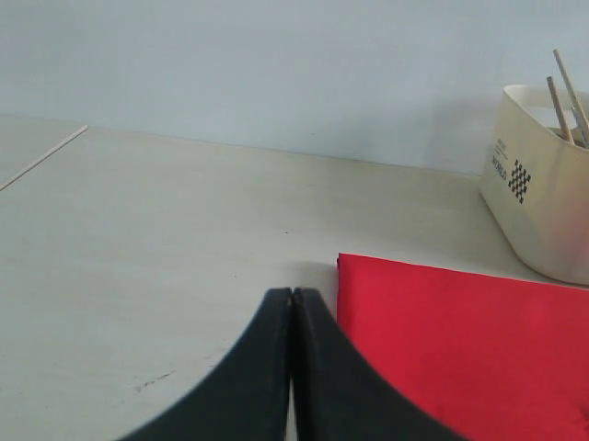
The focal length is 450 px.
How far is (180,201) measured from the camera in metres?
0.538

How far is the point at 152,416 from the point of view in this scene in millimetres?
300

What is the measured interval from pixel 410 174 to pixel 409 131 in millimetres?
61

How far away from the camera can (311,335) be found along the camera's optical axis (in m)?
0.091

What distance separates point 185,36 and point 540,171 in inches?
18.32

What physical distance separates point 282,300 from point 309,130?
1.888 ft

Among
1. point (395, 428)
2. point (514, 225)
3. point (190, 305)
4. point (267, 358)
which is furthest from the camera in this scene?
point (514, 225)

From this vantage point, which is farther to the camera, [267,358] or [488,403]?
[488,403]

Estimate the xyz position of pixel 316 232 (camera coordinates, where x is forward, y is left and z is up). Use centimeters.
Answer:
(50.5, -2.6, -3.7)

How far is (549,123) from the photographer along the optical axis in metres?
0.610

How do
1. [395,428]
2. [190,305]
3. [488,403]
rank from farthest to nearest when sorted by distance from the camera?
[190,305], [488,403], [395,428]

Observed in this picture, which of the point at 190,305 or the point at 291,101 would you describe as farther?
the point at 291,101

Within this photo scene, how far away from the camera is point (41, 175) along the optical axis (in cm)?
56.4

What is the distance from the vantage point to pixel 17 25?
2.086 ft

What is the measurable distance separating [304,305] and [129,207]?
45.6 centimetres

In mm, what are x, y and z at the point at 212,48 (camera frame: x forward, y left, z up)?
(620, 110, 207)

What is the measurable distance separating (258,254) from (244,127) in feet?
0.891

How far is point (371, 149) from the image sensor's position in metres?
0.671

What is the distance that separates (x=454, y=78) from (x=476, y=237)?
8.63 inches

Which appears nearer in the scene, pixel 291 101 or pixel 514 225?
pixel 514 225

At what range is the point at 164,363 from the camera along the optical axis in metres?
0.337

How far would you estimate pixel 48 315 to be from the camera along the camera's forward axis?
14.50 inches

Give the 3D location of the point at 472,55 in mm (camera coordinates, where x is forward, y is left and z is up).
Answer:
(587, -231, 186)
